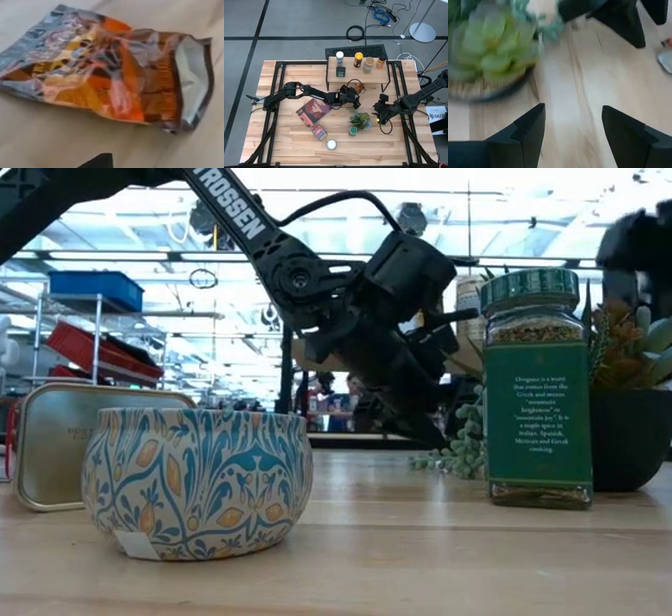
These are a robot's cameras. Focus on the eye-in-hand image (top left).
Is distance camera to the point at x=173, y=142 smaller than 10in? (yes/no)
yes

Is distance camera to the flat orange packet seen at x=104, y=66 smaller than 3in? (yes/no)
no

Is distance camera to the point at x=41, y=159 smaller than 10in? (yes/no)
yes

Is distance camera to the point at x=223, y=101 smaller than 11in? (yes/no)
yes

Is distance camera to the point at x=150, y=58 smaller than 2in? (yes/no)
no

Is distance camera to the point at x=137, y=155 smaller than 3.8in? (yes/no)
no

